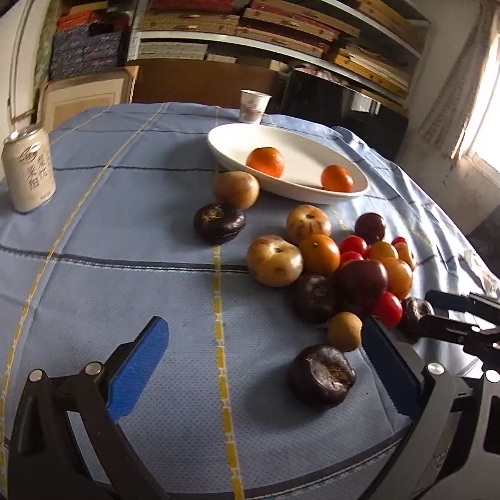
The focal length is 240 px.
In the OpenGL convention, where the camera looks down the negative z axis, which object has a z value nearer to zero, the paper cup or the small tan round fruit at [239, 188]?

The small tan round fruit

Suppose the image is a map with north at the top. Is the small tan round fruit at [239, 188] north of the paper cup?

No

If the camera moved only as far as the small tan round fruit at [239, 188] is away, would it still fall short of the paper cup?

Yes

